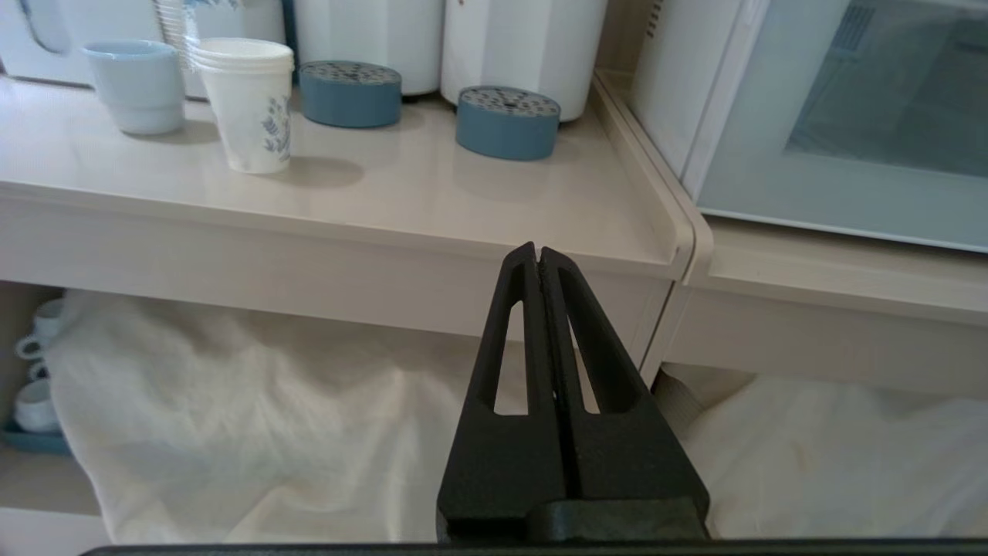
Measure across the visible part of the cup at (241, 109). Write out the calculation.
Physical size ≈ 11.3 cm
Edge pixels: (241, 38), (241, 172)
Size in the image = 172 - 38 = 134 px
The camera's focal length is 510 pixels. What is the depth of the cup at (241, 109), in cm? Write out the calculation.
Distance from the camera = focal length * physical size / size in the image = 510 * 11.3 / 134 = 43.0 cm
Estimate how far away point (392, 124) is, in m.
0.611
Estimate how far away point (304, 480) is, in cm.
68.9
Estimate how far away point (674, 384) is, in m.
0.740
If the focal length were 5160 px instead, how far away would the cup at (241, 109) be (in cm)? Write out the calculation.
Distance from the camera = focal length * physical size / size in the image = 5160 * 11.3 / 134 = 435.1 cm
